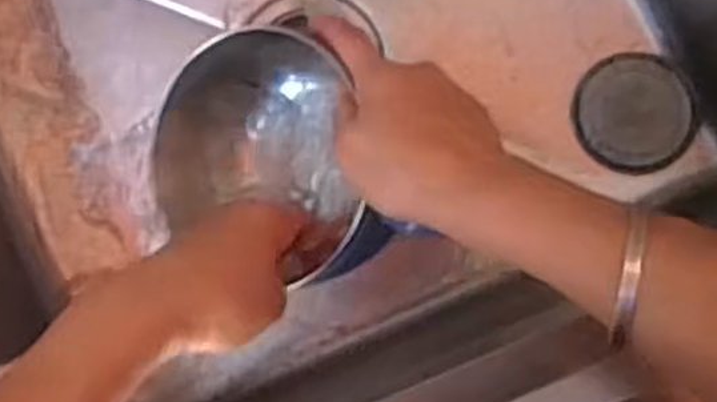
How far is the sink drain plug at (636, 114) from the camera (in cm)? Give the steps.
Endpoints: (569, 115), (701, 116)
Physical size ≈ 9.3 cm
Size in pixels = √((701 - 569)² + (116 - 115)²) = 132 px
Focal length ≈ 1010 px
Depth = focal length × physical size / size in pixels = 1010 × 9.3 / 132 = 71.2 cm
